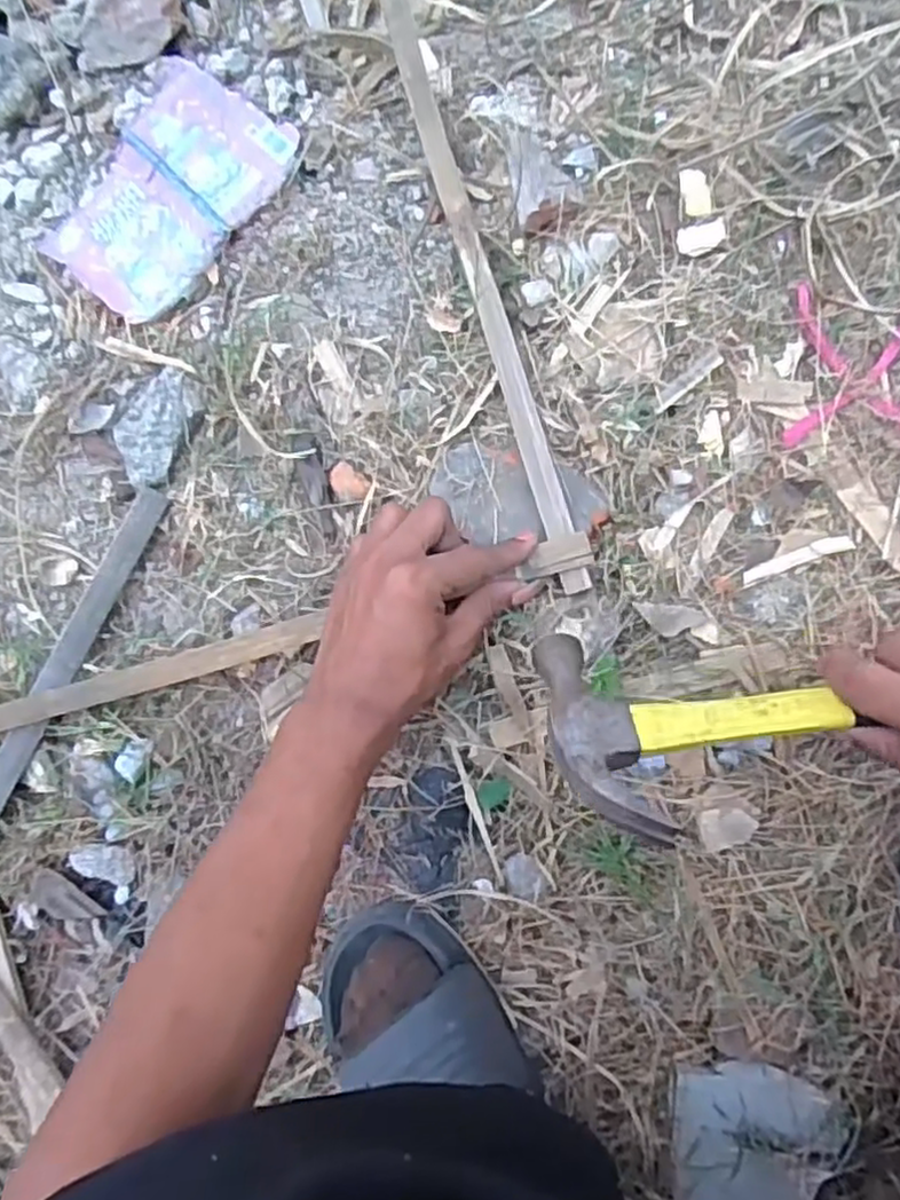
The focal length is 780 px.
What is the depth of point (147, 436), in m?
0.497
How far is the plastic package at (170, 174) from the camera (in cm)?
50.2
